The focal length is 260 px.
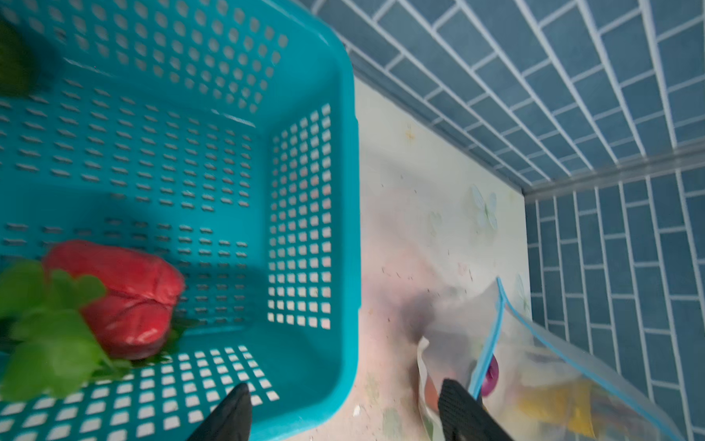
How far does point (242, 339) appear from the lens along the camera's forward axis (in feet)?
0.696

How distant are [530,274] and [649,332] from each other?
0.762 ft

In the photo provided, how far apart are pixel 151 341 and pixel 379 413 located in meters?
0.270

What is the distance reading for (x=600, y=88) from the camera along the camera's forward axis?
422mm

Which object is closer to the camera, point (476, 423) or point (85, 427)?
point (476, 423)

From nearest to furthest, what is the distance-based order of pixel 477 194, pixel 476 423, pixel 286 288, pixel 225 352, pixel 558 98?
pixel 476 423, pixel 225 352, pixel 286 288, pixel 558 98, pixel 477 194

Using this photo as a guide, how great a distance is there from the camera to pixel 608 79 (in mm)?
408

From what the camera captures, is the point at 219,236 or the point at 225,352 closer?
the point at 225,352

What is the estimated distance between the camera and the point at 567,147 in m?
0.573

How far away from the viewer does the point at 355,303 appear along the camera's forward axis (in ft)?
0.565

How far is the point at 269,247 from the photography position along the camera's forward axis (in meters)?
0.249

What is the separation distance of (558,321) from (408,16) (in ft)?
2.351

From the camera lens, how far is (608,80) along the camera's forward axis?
0.410 metres

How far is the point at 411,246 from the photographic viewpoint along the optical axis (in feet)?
1.305

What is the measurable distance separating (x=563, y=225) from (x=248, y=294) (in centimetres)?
78.5

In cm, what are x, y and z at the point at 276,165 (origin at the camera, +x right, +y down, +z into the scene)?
(-7.5, -4.9, 26.0)

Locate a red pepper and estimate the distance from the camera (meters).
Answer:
(128, 297), 0.148 meters

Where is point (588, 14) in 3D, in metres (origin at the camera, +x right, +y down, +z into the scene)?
(0.267, -0.217, 0.326)
